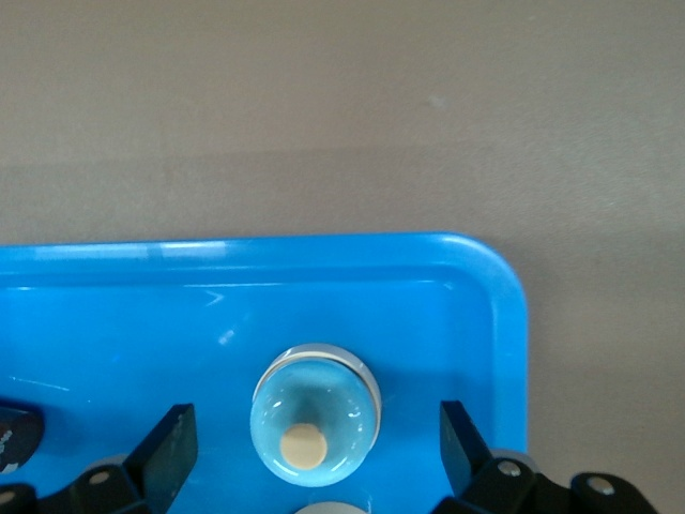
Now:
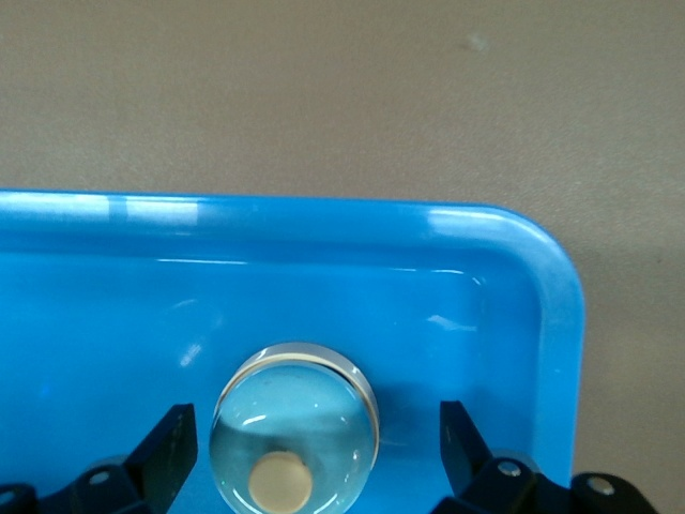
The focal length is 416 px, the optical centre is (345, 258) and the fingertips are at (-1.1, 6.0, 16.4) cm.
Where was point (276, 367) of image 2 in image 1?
[297, 363]
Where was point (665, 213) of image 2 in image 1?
[599, 224]
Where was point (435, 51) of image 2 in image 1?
[404, 110]
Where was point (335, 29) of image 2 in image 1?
[326, 99]
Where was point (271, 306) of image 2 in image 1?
[290, 315]
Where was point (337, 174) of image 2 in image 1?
[335, 210]
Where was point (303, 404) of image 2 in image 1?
[318, 389]
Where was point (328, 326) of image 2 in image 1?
[336, 328]
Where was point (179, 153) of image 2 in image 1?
[213, 203]
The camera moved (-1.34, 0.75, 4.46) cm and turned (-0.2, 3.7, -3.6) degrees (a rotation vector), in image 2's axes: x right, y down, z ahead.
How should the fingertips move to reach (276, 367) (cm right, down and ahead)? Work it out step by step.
Same point in image 1: (297, 363)
Lens distortion: small
Corrected for the turn = (297, 363) rotated by (0.2, -3.7, 3.6) degrees = (263, 358)
Disparity in x = 263 − 276 = -13 px
Pixels from centre = 263 − 345 = -82 px
Depth = (focal length × move right − pixels from centre × move ahead) ÷ disparity = (416 × (-1.34) − (-82) × 4.46) ÷ (-13) = (-557.44 − (-365.72)) ÷ (-13) = -191.72 ÷ (-13) = 14.7 cm
Right of the camera = (x − centre x) × depth ÷ focal length = (276 − 345) × 14.7 ÷ 416 = -2.4 cm
Down from the camera = (y − centre y) × depth ÷ focal length = (367 − 258) × 14.7 ÷ 416 = 3.9 cm
From the fingertips = (right, down, depth) − fingertips = (-2.4, 3.9, 14.7) − (-1.1, 6.0, 16.4) = (-1.3, -2.1, -1.7) cm
Would the fingertips close on that exact spot? no
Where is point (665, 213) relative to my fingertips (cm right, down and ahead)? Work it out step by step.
Same point in image 1: (599, 224)
Lens distortion: small
Corrected for the turn = (599, 224) rotated by (0.2, -3.7, 3.6) degrees = (565, 238)
Disparity in x = 565 − 665 = -100 px
Pixels from centre = 565 − 345 = 220 px
Depth = (focal length × move right − pixels from centre × move ahead) ÷ disparity = (416 × (-1.34) − 220 × 4.46) ÷ (-100) = (-557.44 − 981.2) ÷ (-100) = -1538.64 ÷ (-100) = 15.4 cm
Right of the camera ≈ 12.0 cm
Down from the camera ≈ -1.7 cm
From the fingertips = (right, down, depth) − fingertips = (12.0, -1.7, 15.4) − (-1.1, 6.0, 16.4) = (13.1, -7.7, -1.0) cm
Would the fingertips close on that exact spot? no
